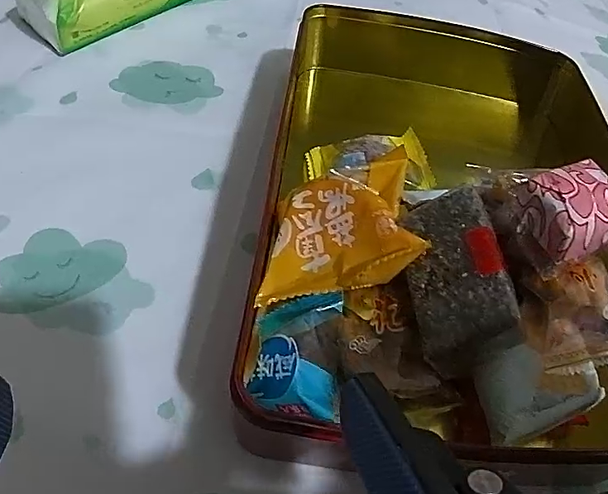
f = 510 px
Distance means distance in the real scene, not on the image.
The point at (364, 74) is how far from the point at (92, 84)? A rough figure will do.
approx. 17 cm

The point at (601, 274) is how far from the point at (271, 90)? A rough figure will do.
approx. 21 cm

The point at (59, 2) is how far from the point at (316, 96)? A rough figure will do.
approx. 19 cm

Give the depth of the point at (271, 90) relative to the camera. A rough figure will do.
approx. 30 cm

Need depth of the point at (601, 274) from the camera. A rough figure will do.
approx. 19 cm

